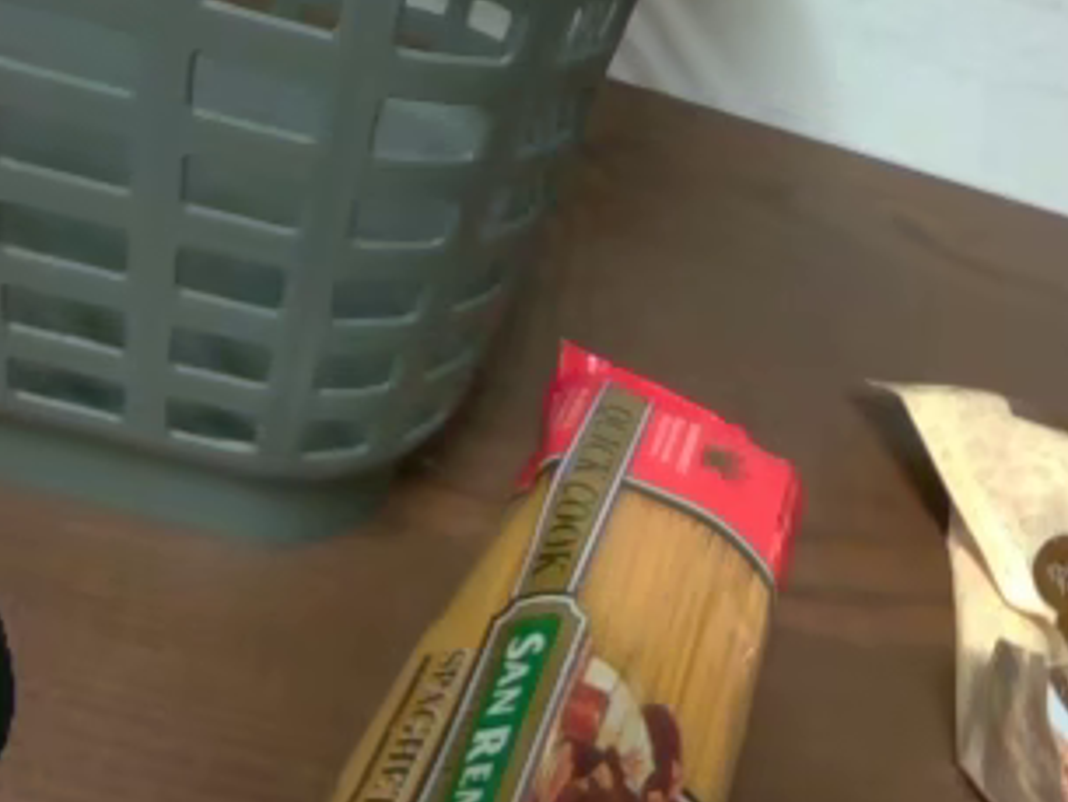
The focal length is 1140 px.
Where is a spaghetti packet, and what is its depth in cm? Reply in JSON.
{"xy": [537, 772], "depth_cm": 22.1}
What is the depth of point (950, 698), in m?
0.33
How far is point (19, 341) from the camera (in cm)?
25.0
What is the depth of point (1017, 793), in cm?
28.3
